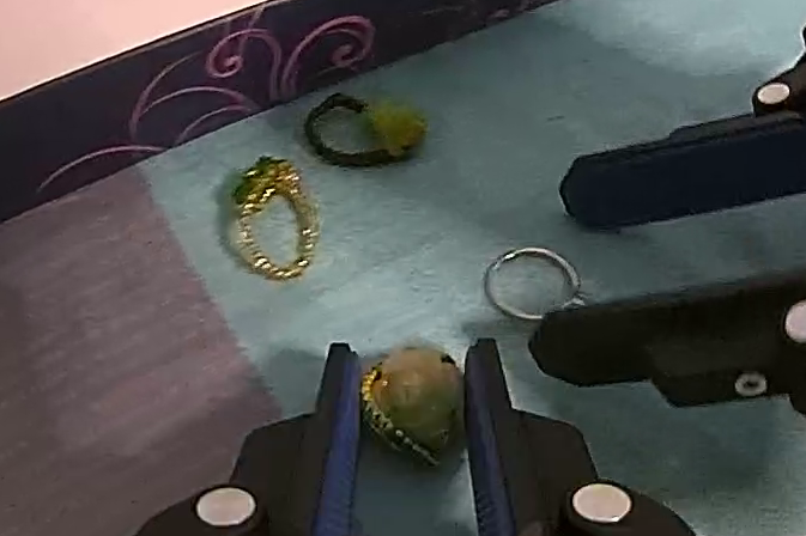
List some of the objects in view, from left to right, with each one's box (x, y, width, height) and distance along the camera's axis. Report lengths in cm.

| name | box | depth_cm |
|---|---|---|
| gold beaded ring | [232, 157, 87, 124] | 15.3 |
| black hair tie | [303, 93, 125, 75] | 16.3 |

